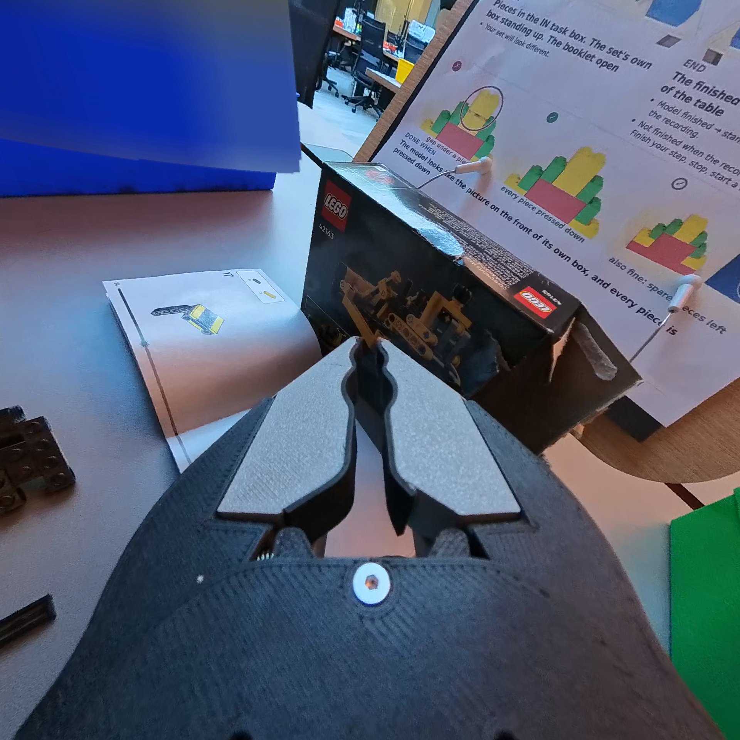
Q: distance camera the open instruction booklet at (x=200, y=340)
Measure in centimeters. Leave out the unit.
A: 17.5
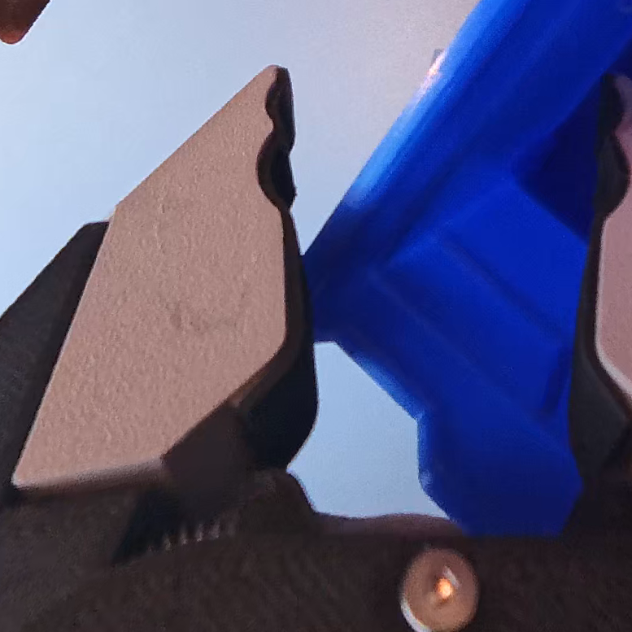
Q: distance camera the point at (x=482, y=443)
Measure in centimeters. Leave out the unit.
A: 11.8
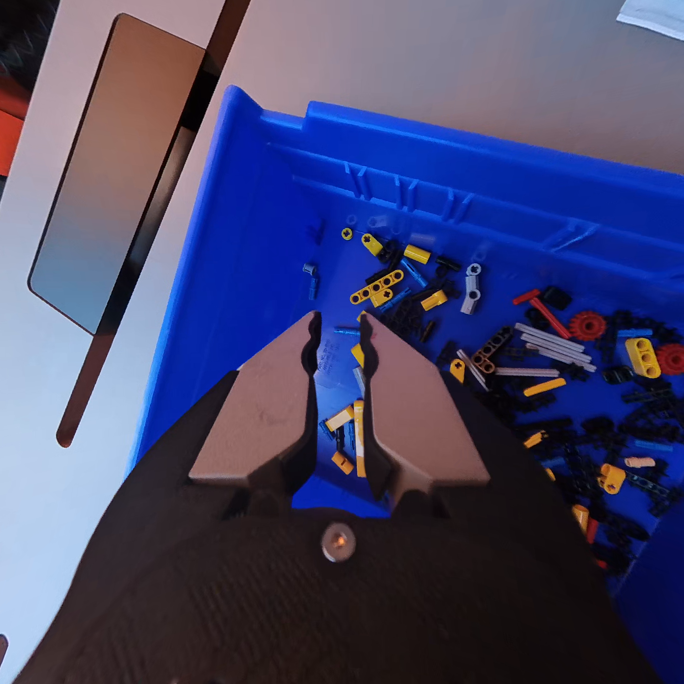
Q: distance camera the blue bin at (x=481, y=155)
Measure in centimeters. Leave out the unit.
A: 9.4
